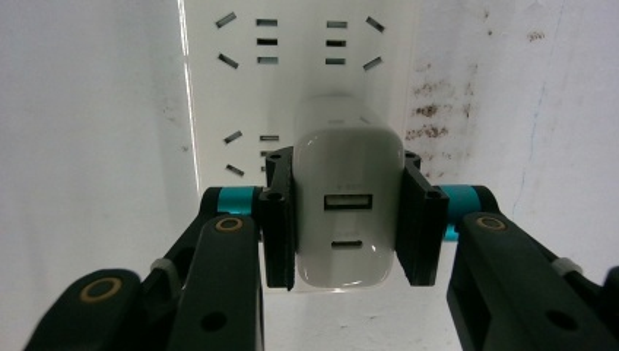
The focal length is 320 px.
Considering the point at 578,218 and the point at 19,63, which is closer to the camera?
the point at 19,63

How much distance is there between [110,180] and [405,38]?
0.149 meters

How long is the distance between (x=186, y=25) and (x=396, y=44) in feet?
0.250

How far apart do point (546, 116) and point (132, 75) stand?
0.669ft

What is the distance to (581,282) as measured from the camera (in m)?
0.064

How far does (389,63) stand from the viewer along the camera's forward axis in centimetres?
12.1

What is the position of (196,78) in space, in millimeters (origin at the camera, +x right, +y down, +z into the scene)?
(-41, -35, 116)

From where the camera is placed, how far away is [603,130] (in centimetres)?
16.9

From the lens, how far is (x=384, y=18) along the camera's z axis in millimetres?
115

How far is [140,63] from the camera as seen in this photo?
0.454 feet

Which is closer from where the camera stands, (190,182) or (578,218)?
(190,182)

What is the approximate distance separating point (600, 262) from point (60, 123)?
0.314 metres

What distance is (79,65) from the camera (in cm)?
13.6

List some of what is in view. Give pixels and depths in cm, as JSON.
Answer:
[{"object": "white charger", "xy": [348, 212], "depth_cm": 9.5}]

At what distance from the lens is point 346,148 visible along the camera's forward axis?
8.9 cm

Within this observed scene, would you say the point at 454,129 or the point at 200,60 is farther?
the point at 454,129

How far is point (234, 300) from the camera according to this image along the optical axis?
53 millimetres

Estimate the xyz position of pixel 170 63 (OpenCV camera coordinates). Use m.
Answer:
(-0.061, -0.049, 0.140)
